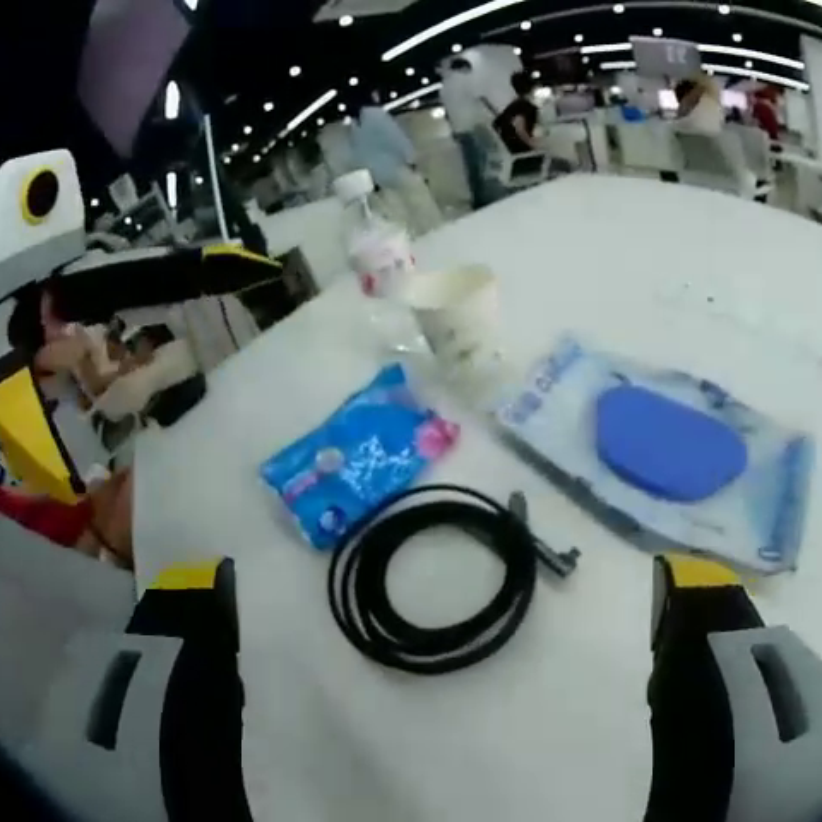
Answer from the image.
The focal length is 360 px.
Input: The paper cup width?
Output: 2.2 inches
